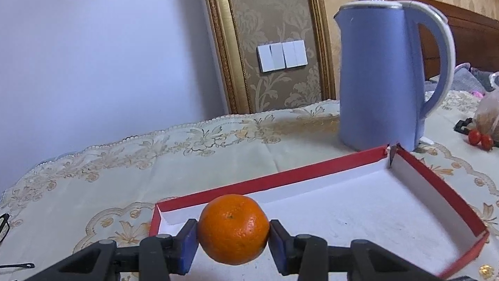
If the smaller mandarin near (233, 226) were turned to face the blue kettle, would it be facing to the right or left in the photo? right
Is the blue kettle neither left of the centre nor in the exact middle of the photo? yes
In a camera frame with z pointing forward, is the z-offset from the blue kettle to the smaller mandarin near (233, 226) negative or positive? negative
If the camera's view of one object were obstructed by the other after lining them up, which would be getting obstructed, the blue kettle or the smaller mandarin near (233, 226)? the blue kettle
